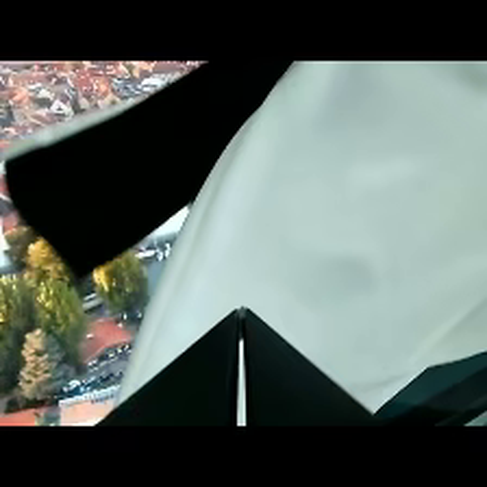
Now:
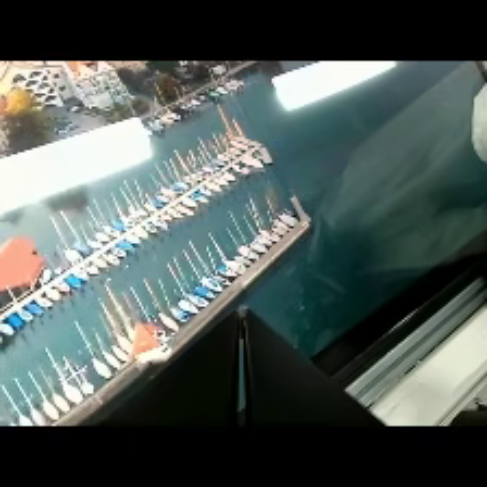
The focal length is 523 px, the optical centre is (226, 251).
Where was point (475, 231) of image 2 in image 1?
out of view
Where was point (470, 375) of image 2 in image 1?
out of view
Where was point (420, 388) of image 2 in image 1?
out of view
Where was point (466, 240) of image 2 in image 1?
out of view
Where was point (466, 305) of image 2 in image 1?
out of view
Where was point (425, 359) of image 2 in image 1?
out of view
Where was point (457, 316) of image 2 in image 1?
out of view
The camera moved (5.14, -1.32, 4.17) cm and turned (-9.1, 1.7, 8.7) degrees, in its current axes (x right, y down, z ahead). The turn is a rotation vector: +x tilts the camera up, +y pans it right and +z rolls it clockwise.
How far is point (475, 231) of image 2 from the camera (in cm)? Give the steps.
Match in image 1: out of view, so can't triangulate
Depth ≈ 87.0 cm
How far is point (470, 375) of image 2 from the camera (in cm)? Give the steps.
Match in image 1: out of view, so can't triangulate
Depth ≈ 78.1 cm
